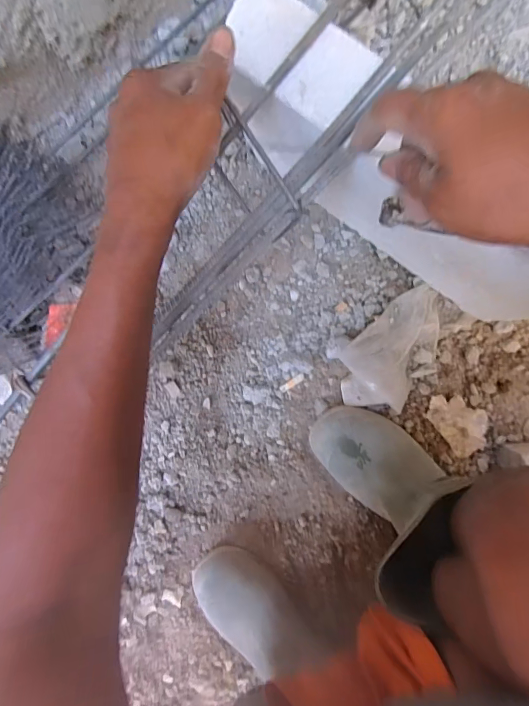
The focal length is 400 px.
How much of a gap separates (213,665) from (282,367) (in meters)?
0.428

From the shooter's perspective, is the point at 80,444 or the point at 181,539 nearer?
the point at 80,444

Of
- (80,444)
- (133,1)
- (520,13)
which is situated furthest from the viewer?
(520,13)

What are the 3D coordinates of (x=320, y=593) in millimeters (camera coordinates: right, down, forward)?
(77, 334, 565)

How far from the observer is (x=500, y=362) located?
56.9cm

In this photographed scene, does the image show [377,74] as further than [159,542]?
No

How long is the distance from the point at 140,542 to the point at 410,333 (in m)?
0.456

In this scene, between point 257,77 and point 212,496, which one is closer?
point 257,77

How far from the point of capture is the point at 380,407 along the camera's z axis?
55.9cm

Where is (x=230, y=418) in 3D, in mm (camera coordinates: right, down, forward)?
(-48, 92, 570)

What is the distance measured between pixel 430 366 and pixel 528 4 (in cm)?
47.2

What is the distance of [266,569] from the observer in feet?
1.842

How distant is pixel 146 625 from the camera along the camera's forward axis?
0.555 m

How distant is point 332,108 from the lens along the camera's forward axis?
1.104 feet

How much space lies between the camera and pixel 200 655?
0.567 metres

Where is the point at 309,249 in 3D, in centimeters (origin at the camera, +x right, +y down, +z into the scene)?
(6.0, -13.7, 53.7)

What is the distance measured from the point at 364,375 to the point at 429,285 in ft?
0.469

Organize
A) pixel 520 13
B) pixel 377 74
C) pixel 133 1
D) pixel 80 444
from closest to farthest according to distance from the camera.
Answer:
pixel 80 444 < pixel 377 74 < pixel 133 1 < pixel 520 13

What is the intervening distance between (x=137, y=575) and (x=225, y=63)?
0.590 meters

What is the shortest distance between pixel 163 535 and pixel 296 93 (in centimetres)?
54.0

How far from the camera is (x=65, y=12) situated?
0.395m

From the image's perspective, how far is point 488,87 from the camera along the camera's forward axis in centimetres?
19.1

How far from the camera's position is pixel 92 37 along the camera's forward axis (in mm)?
443
